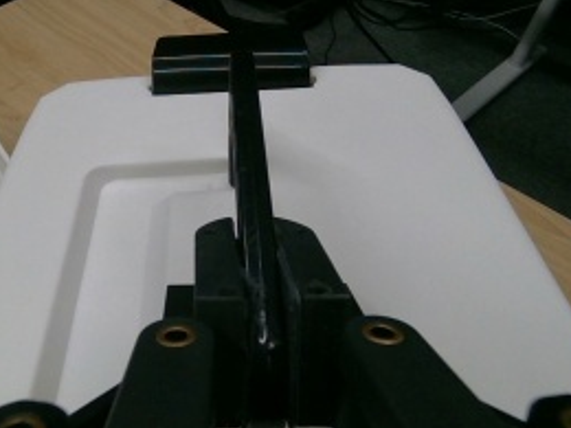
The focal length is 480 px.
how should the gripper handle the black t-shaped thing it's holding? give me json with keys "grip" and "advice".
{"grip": "firm, on the long bar", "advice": "keep it from twisting and move slowly so the wide end doesn't scrape the white surface"}
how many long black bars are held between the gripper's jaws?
just one
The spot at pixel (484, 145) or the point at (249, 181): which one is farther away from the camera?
The spot at pixel (484, 145)
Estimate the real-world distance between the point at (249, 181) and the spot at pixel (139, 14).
About 0.526 m
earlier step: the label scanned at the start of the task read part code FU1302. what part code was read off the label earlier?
the part code read earlier was FU1302.
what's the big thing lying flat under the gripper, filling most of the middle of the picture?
it's a white plastic-looking panel or lid with angled corners and a recessed outline.
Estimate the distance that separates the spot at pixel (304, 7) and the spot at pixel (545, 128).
About 0.860 m
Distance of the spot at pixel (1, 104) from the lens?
About 0.441 m
